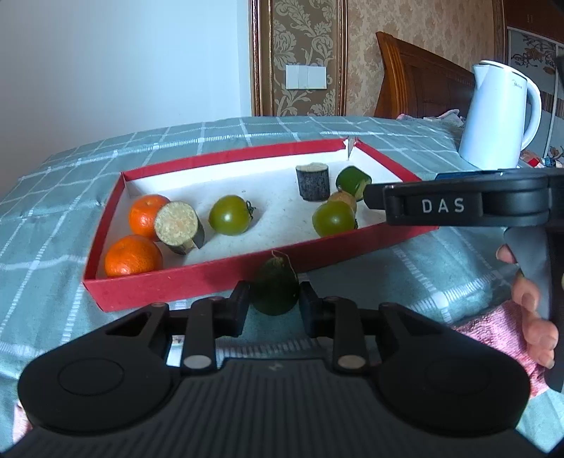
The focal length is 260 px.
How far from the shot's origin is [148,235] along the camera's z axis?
202mm

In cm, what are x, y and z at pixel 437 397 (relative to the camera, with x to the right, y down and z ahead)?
(3.6, 3.9, 4.0)

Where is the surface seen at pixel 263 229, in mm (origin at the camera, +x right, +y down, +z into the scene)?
(-10, 6, 235)

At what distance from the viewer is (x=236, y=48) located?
75.9cm

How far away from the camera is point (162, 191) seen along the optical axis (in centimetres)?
29.8

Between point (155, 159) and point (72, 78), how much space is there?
1.932ft

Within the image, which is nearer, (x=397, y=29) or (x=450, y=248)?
(x=450, y=248)

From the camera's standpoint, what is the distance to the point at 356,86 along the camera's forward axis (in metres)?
1.014

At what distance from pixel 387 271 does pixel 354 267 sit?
0.091 ft

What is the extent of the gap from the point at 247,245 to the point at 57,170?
0.493 meters

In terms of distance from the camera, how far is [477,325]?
11.9 cm

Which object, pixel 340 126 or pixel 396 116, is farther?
pixel 396 116

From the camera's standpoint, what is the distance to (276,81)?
799mm

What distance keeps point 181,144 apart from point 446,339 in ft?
1.627

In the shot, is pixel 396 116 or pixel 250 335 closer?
pixel 250 335

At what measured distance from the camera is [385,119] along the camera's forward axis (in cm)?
68.3

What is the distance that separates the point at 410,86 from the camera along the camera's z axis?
39.25 inches

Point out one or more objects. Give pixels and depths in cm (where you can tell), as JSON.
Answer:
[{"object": "red tray", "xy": [219, 278], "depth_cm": 16.4}, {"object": "pink towel", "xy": [494, 335]}, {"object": "white electric kettle", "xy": [499, 116]}, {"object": "dark green fruit", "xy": [276, 291], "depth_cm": 14.3}, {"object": "wooden headboard", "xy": [423, 78], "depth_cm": 104.7}]
